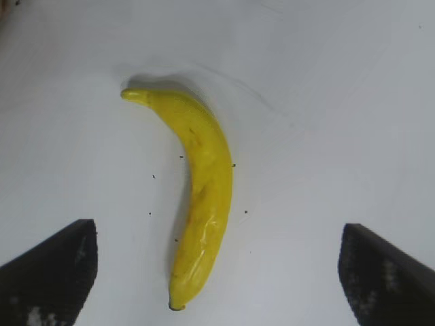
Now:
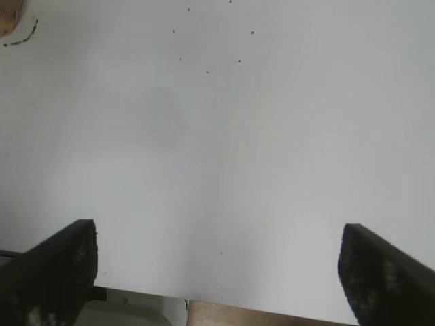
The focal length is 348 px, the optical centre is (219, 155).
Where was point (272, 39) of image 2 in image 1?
[253, 237]
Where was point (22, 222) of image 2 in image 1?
out of view
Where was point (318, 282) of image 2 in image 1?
out of view
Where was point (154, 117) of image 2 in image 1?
hidden
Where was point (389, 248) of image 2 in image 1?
on the gripper
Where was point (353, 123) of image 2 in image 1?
out of view
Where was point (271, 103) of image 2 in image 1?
[227, 309]
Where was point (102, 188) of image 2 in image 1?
out of view
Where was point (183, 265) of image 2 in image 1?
out of view
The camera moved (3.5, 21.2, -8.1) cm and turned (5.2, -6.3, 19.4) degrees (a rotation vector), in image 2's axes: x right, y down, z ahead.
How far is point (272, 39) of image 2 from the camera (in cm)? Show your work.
Match in image 1: (253, 237)
Lens distortion: small
Without the rotation = (253, 237) rotated by (-5.2, 6.3, -19.4) degrees = (325, 249)
Shift in y = 249 - 39 = 210 px
Pixels from centre = 249 - 155 = 94 px
Depth = (focal length * move down - pixels from centre * move ahead) / shift = (348 * 21.2 - 94 * (-8.1)) / 210 = (7377.6 - (-761.4)) / 210 = 8139 / 210 = 38.8 cm
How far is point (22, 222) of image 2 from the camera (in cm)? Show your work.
Match in image 1: out of view, so can't triangulate
Depth ≈ 37.5 cm
